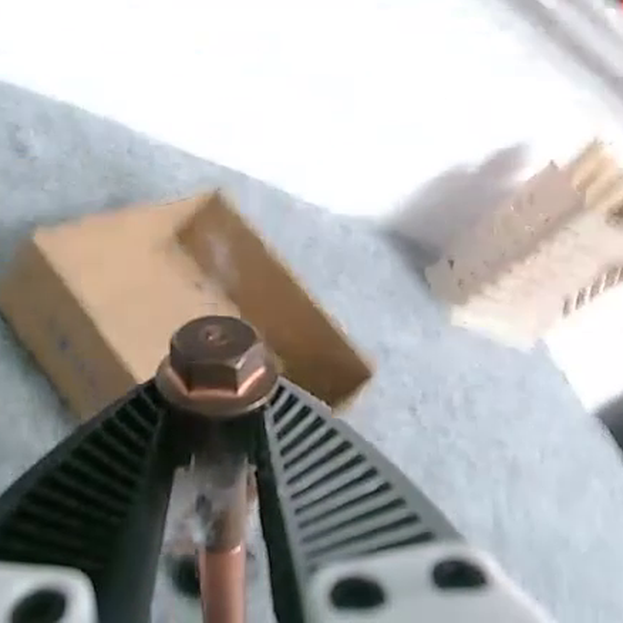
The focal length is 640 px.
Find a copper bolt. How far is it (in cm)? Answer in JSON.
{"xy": [215, 359], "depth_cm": 11.1}
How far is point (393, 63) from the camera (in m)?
0.512
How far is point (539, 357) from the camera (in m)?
0.681
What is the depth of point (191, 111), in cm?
50.3
